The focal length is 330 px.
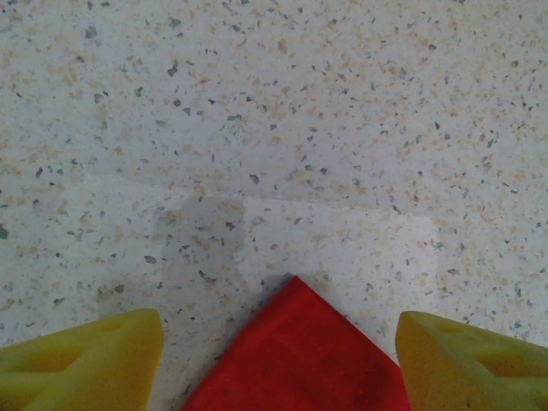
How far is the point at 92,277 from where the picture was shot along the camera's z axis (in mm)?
106

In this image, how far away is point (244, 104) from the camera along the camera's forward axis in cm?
11.9

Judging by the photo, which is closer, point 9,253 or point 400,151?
point 9,253

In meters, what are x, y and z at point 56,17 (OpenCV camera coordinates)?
(-0.071, -0.061, 0.108)

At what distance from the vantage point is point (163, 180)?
112 mm

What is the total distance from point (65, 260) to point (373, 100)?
0.403ft

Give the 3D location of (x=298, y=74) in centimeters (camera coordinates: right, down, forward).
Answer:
(0.9, -4.9, 12.4)

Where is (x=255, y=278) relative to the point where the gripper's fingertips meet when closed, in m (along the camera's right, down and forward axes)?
(-0.008, -0.008, 0.024)

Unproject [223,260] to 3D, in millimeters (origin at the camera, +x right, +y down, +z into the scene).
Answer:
(-17, 19, 115)

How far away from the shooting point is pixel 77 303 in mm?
105

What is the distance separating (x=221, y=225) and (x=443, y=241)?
3.47 inches

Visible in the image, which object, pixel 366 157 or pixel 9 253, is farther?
pixel 366 157

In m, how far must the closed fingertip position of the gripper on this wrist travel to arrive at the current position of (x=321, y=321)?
0.031

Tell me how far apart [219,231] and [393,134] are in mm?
77

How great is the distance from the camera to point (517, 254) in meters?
0.140

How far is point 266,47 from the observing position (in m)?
0.122

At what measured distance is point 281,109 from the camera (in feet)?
0.400

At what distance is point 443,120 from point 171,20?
0.112 m

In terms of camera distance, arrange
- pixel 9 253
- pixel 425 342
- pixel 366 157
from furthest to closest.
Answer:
pixel 366 157
pixel 9 253
pixel 425 342

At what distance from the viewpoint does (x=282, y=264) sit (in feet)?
0.391

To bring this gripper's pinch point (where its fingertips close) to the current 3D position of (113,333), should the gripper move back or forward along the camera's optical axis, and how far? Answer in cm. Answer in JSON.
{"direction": "back", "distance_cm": 1.9}

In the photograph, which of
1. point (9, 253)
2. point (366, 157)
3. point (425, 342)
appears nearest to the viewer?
point (425, 342)

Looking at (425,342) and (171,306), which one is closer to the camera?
(425,342)

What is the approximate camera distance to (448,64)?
0.453 ft

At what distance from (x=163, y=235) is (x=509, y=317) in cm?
14.2

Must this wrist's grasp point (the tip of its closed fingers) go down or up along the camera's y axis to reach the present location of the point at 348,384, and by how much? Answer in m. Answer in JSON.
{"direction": "down", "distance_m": 0.030}
